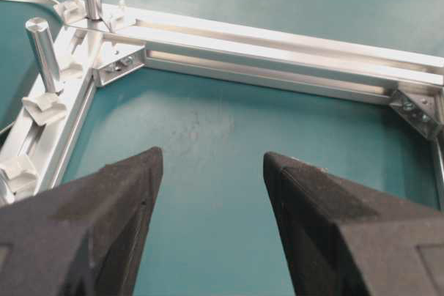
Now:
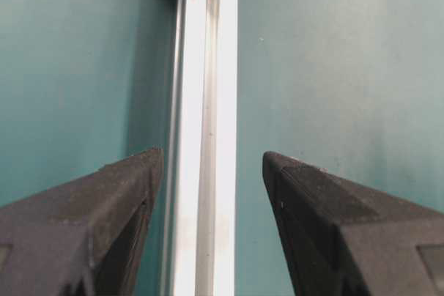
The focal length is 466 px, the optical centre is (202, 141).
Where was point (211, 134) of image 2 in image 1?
out of view
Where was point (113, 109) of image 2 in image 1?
hidden
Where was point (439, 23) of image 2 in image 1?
out of view
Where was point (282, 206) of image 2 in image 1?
on the gripper
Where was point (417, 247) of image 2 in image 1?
on the gripper
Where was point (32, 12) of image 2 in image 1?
hidden
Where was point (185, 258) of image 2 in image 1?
out of view
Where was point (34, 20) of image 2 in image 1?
hidden
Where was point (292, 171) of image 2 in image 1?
on the gripper
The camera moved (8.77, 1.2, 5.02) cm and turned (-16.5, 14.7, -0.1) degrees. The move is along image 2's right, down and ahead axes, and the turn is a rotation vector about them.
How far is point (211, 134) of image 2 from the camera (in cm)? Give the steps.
Match in image 1: out of view, so can't triangulate
Estimated depth ≈ 24.1 cm
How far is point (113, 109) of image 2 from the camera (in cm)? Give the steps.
Match in image 1: hidden, so can't triangulate
Estimated depth ≈ 24.8 cm
